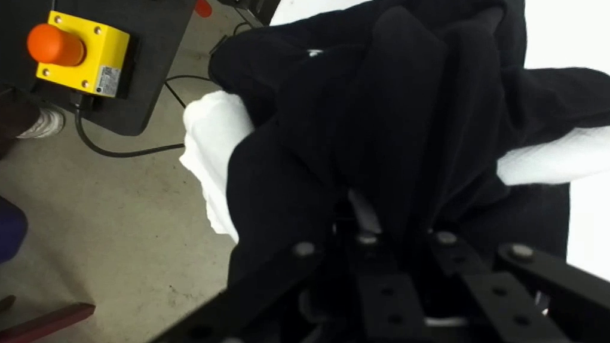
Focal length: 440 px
farther one between the spot at 150,236 and the spot at 152,21: The spot at 150,236.
estimated 3D distance, the spot at 122,205 to the spot at 73,334: 0.5 m.
the spot at 69,294 camera depth: 1.6 m.
the spot at 150,236–the spot at 152,21 distance: 1.1 m.
depth to the spot at 122,205: 1.5 m.
the spot at 106,325 distance from lens: 1.6 m.
depth reading for the spot at 73,334: 1.6 m.
